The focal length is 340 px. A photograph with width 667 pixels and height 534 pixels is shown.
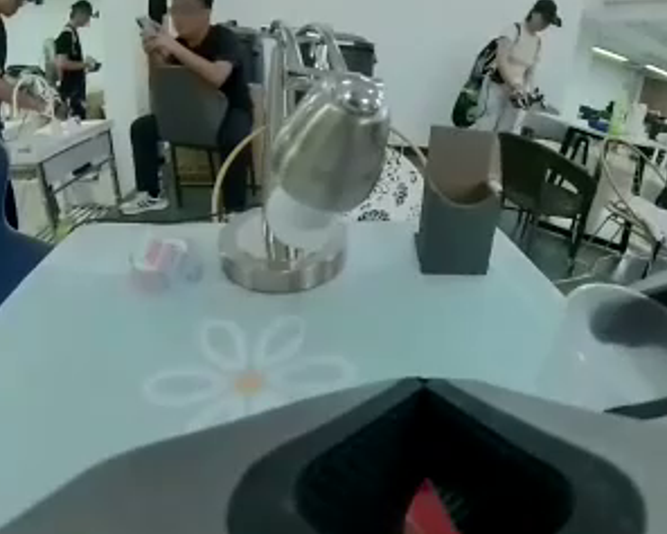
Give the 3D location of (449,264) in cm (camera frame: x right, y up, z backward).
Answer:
(13.1, 0.0, -37.4)

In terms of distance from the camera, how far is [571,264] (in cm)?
152.8

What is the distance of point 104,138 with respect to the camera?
1827 mm

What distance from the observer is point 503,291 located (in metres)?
0.351

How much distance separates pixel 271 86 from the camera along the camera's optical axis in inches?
11.70

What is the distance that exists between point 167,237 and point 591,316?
1.477 feet

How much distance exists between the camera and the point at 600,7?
286.8 centimetres

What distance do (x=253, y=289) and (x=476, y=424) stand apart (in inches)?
11.96

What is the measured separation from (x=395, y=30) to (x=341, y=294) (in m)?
2.831

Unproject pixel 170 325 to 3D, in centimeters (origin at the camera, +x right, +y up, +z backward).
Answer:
(-14.9, -5.5, -31.3)

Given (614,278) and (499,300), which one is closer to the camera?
(499,300)

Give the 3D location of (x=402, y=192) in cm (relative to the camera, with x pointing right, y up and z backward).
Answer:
(17.3, 19.0, -84.4)

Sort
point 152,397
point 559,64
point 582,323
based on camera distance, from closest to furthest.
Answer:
point 582,323 → point 152,397 → point 559,64

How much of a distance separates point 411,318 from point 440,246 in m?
0.095

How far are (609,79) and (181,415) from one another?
582.1 cm

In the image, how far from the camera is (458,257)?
370 mm

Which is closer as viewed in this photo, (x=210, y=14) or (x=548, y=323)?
(x=548, y=323)

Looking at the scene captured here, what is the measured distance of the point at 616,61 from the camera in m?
3.231

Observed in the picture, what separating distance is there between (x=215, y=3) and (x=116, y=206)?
169.5cm

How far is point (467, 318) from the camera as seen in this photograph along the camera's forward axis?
0.318 m

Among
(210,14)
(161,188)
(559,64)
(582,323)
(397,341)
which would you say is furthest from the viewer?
(559,64)

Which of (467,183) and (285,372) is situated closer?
(285,372)

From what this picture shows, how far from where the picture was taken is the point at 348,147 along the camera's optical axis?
143 mm
